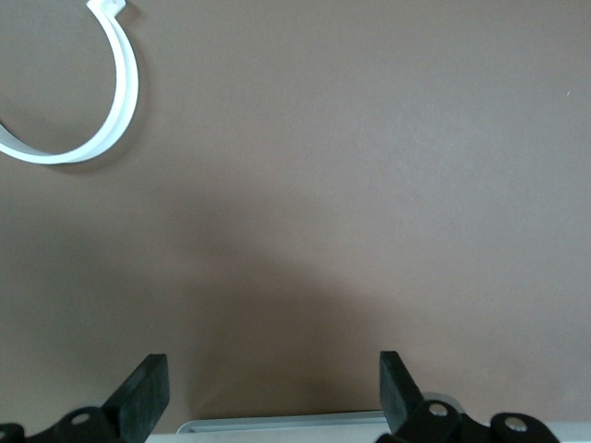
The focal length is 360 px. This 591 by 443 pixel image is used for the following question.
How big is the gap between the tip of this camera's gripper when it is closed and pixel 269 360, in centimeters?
22.6

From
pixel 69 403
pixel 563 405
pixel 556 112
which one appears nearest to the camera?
pixel 556 112

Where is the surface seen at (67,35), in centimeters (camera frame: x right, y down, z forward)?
(-21.0, -17.4, 32.4)

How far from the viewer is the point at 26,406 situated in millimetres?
396

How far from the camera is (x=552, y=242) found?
0.34 meters

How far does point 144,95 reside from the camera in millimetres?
331

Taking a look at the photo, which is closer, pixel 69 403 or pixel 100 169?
pixel 100 169

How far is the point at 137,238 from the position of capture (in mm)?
356

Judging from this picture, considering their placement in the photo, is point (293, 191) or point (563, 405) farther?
point (563, 405)

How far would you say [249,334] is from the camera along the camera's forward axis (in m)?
0.37

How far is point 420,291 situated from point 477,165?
0.13 m

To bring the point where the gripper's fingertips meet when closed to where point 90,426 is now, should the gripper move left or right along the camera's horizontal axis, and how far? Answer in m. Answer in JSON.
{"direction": "left", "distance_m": 0.048}

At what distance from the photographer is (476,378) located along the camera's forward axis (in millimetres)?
369

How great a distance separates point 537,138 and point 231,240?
302 mm

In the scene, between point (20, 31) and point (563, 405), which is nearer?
point (20, 31)

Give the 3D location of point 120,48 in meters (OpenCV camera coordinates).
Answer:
(-0.155, -0.154, 0.309)

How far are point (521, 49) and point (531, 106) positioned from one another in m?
0.05

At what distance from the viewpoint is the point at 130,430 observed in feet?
0.39

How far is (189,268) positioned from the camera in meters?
0.36

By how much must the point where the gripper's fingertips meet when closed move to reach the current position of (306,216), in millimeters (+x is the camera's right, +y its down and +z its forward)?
(18, -71, 182)

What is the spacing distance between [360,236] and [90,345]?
0.31m

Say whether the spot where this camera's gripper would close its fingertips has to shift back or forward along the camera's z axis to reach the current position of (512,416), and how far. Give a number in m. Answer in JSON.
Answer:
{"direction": "back", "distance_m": 0.066}

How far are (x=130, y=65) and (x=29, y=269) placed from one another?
0.23 m

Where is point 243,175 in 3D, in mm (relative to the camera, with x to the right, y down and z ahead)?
(-52, -47, 341)

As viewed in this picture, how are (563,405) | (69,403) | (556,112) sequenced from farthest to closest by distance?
(69,403), (563,405), (556,112)

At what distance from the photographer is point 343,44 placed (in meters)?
0.32

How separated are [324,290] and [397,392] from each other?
0.787 ft
